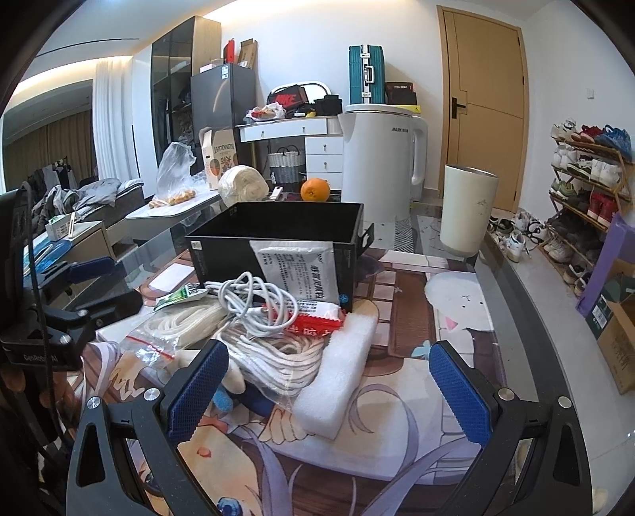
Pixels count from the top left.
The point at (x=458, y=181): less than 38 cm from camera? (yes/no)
yes
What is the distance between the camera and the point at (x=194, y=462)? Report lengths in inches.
4.2 in
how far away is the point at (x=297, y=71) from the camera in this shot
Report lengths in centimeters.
179.6 cm
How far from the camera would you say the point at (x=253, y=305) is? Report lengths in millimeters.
190 mm
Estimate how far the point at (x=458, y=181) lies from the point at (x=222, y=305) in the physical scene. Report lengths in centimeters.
31.7 cm
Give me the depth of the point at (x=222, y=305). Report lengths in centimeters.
19.7 cm
